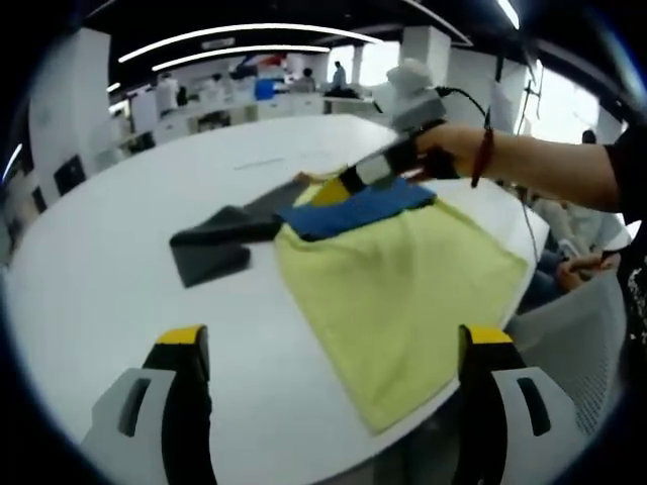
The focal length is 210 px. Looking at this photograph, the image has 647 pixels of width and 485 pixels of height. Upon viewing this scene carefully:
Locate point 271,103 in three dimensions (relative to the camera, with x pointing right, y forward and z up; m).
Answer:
(-0.642, 1.913, 1.435)

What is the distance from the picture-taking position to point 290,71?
14.766 feet

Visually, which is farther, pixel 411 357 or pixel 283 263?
pixel 283 263

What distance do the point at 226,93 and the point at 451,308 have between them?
256.2 cm

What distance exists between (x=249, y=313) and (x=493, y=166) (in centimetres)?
29.1

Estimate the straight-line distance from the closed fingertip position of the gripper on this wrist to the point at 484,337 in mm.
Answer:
90

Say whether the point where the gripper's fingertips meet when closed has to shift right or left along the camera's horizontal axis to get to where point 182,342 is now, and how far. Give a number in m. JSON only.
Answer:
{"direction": "left", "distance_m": 0.066}

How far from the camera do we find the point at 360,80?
4.693m

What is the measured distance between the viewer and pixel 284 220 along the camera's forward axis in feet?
1.002

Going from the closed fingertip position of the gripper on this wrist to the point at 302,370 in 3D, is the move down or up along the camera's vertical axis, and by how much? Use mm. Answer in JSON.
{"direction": "down", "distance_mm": 68}

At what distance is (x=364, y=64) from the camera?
4.350m

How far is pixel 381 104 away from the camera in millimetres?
197

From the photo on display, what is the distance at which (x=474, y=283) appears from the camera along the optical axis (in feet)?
0.811

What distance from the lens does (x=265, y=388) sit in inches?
5.80

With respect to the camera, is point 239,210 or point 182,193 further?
point 182,193

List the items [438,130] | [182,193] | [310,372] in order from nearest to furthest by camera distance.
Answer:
[310,372]
[438,130]
[182,193]

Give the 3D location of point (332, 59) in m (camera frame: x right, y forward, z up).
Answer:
(0.016, 4.571, 5.101)

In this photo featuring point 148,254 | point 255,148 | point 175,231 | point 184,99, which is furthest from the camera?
point 184,99

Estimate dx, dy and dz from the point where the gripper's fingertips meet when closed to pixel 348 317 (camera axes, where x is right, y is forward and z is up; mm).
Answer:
(20, 86, -32)

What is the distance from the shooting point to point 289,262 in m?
0.262

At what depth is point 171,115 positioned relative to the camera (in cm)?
167.5

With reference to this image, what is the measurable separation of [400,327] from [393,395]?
7.3cm

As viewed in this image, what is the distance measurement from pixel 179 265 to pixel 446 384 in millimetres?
346

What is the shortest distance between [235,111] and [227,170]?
4.259 meters

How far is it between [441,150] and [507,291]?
232 mm

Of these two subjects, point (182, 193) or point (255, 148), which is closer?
point (182, 193)

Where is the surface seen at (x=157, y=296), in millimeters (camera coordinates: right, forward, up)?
(-220, 197, -74)
